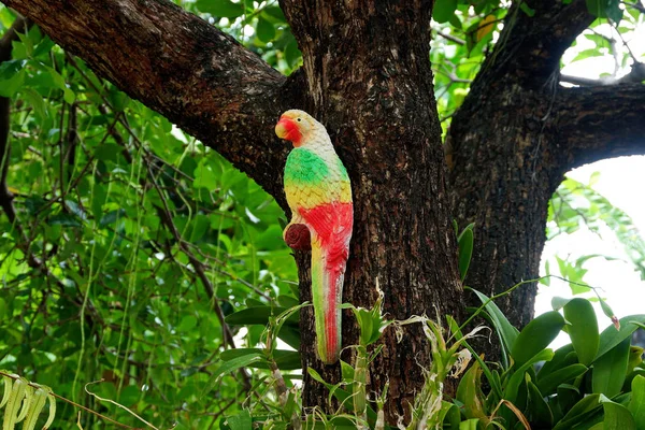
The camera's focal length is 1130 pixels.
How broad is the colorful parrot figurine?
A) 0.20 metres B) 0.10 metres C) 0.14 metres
B
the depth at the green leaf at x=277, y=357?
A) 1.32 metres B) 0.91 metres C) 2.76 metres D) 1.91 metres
D
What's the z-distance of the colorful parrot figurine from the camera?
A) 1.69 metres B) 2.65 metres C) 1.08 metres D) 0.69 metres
A
